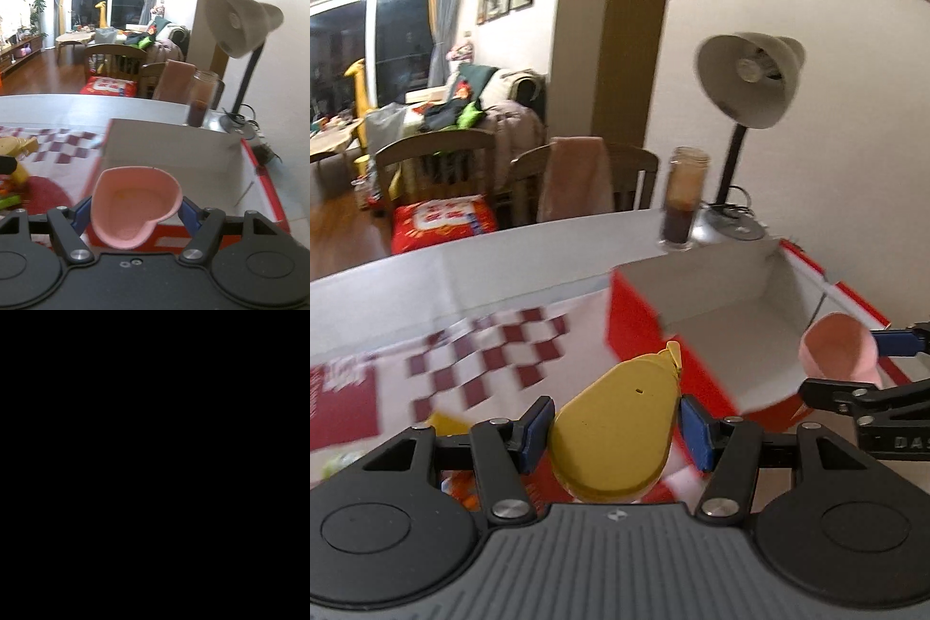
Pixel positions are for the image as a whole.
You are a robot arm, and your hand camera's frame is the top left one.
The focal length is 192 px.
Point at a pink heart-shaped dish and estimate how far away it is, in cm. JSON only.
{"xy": [136, 206], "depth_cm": 13.9}
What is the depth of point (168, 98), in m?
0.965
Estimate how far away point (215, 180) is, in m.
0.396
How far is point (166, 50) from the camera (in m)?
1.610
